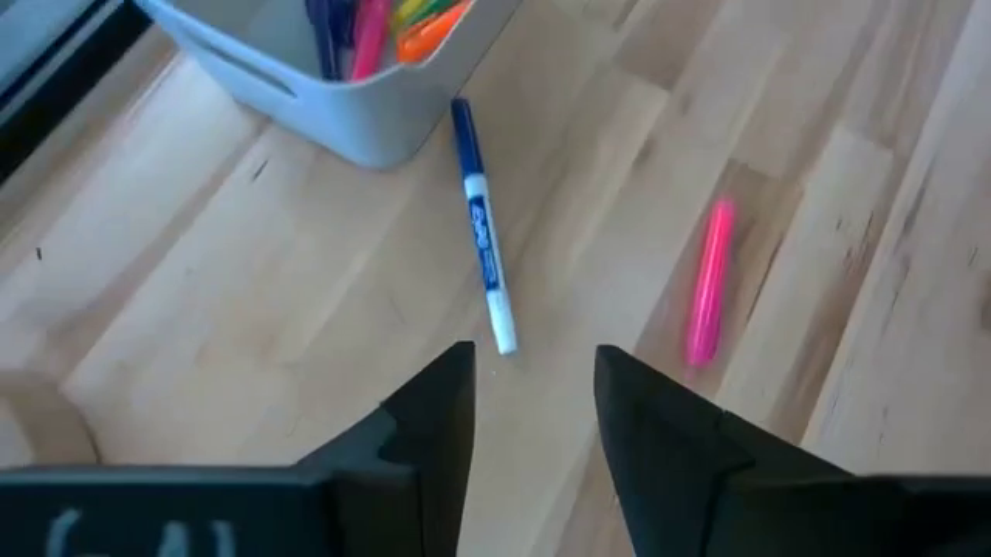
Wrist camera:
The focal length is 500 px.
Question: Robot: what's my move to the blue cap in my own frame, on all axes?
Answer: 1.1 inches to the left, 1.4 inches up and 6.7 inches forward

